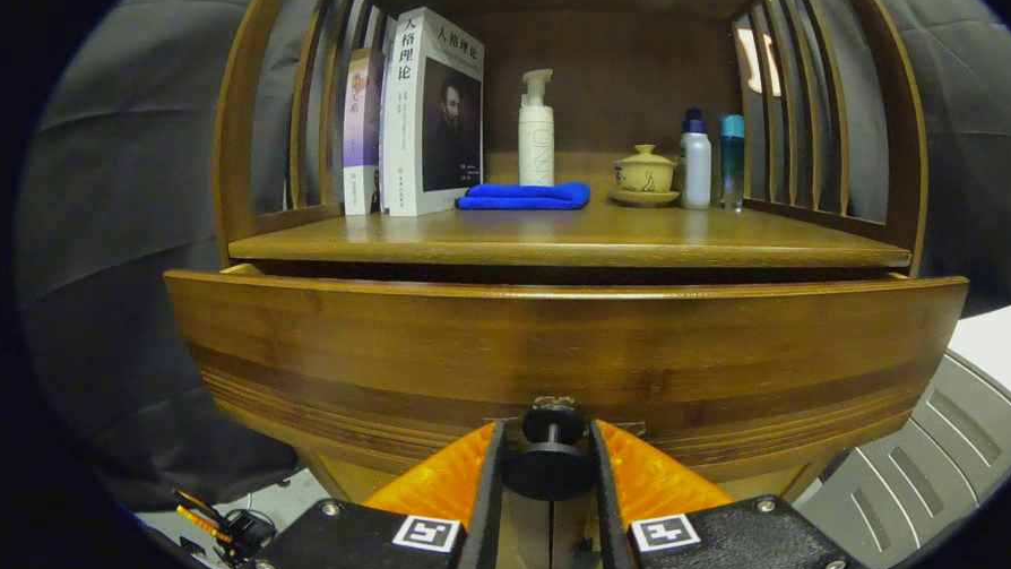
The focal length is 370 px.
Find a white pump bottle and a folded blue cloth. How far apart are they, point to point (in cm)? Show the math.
White pump bottle: pixel (536, 134), depth ≈ 41.7 cm
Folded blue cloth: pixel (526, 196), depth ≈ 39.6 cm
Difference across the image ≈ 9.6 cm
Depth difference = 41.7 - 39.6 = 2.1 cm
Distance = √(difference across the image² + depth difference²) = √(9.6² + 2.1²) = 9.8 cm
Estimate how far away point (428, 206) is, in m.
0.369
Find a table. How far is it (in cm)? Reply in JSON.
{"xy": [569, 239], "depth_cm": 21.6}
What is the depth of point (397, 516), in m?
0.063
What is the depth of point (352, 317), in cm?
14.8
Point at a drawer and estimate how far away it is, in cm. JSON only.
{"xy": [559, 358], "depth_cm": 14.6}
